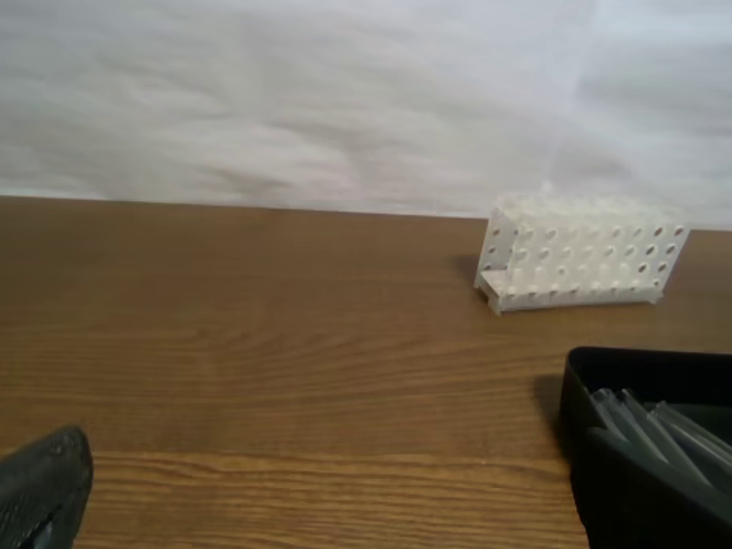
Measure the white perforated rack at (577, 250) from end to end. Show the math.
Real size ≈ 17.9 cm
Opposite edges: (481, 255), (677, 255)
Apparent size = 677 - 481 = 196 px
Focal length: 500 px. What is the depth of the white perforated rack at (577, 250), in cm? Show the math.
Distance = focal length × real size / apparent size = 500 × 17.9 / 196 = 45.7 cm
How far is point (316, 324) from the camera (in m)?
0.429
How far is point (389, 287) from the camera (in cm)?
48.5
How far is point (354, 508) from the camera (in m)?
0.281
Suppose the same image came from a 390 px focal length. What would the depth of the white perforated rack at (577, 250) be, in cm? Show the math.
Distance = focal length × real size / apparent size = 390 × 17.9 / 196 = 35.6 cm
